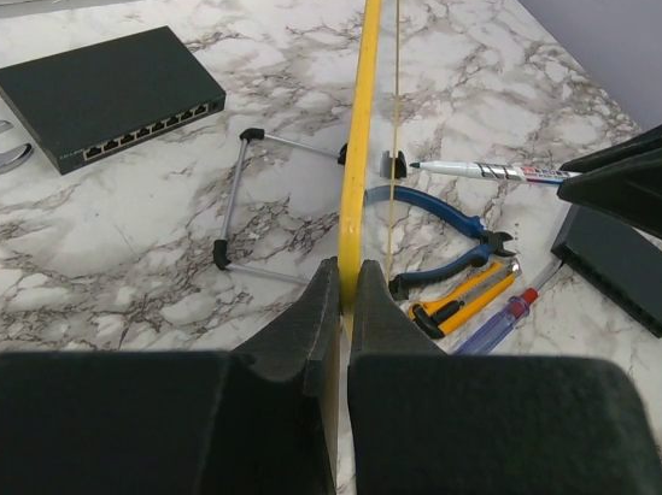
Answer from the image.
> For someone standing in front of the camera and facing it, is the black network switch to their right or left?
right
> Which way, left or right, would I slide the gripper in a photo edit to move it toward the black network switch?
left
